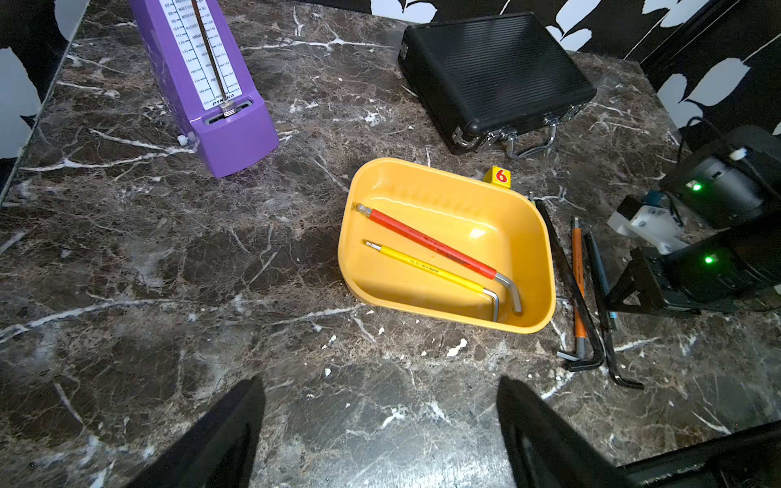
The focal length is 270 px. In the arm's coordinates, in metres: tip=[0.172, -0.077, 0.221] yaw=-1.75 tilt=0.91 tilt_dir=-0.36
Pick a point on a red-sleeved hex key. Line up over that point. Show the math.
Red-sleeved hex key: pixel (430, 244)
Spot straight below the gripper: (339, 377)
Offset right in the picture ≈ 0.103 m
Offset up in the picture ≈ 0.140 m
Picture right, in the arm's axes = (cos(yaw), sin(yaw)) = (cos(-1.75), sin(-1.75)) = (-0.178, -0.984)
Picture up, in the arm's axes = (-sin(yaw), cos(yaw)) = (0.984, -0.178)
Move = offset right × picture right + offset up × picture up = 0.103 × (-0.178, -0.984) + 0.140 × (0.984, -0.178) = (0.119, -0.126) m
Goal = tip + move = (0.172, -0.077) + (0.119, -0.126) = (0.291, -0.203) m
Length of the move = √(0.119² + (-0.126)²) = 0.173 m
Lined up before moving (within 0.02 m)? 0.173 ≥ 0.02, so no
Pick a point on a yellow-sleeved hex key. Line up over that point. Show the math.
Yellow-sleeved hex key: pixel (426, 267)
Spot straight below the gripper: (339, 377)
Offset right in the picture ≈ 0.097 m
Offset up in the picture ≈ 0.113 m
Picture right, in the arm's axes = (cos(yaw), sin(yaw)) = (cos(-1.75), sin(-1.75)) = (-0.178, -0.984)
Picture up, in the arm's axes = (-sin(yaw), cos(yaw)) = (0.984, -0.178)
Move = offset right × picture right + offset up × picture up = 0.097 × (-0.178, -0.984) + 0.113 × (0.984, -0.178) = (0.094, -0.116) m
Goal = tip + move = (0.172, -0.077) + (0.094, -0.116) = (0.266, -0.193) m
Length of the move = √(0.094² + (-0.116)²) = 0.149 m
Lined up before moving (within 0.02 m)? 0.149 ≥ 0.02, so no
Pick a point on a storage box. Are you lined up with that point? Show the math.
Storage box: pixel (461, 203)
Spot straight below the gripper: (339, 377)
Offset right in the picture ≈ 0.145 m
Offset up in the picture ≈ 0.194 m
Picture right, in the arm's axes = (cos(yaw), sin(yaw)) = (cos(-1.75), sin(-1.75)) = (-0.178, -0.984)
Picture up, in the arm's axes = (-sin(yaw), cos(yaw)) = (0.984, -0.178)
Move = offset right × picture right + offset up × picture up = 0.145 × (-0.178, -0.984) + 0.194 × (0.984, -0.178) = (0.165, -0.177) m
Goal = tip + move = (0.172, -0.077) + (0.165, -0.177) = (0.337, -0.254) m
Length of the move = √(0.165² + (-0.177)²) = 0.242 m
Lined up (within 0.02 m)? 0.242 ≥ 0.02, so no
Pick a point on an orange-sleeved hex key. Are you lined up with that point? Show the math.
Orange-sleeved hex key: pixel (577, 270)
Spot straight below the gripper: (339, 377)
Offset right in the picture ≈ 0.323 m
Offset up in the picture ≈ 0.125 m
Picture right, in the arm's axes = (cos(yaw), sin(yaw)) = (cos(-1.75), sin(-1.75)) = (-0.178, -0.984)
Picture up, in the arm's axes = (-sin(yaw), cos(yaw)) = (0.984, -0.178)
Move = offset right × picture right + offset up × picture up = 0.323 × (-0.178, -0.984) + 0.125 × (0.984, -0.178) = (0.066, -0.340) m
Goal = tip + move = (0.172, -0.077) + (0.066, -0.340) = (0.238, -0.417) m
Length of the move = √(0.066² + (-0.340)²) = 0.346 m
Lined up (within 0.02 m)? 0.346 ≥ 0.02, so no
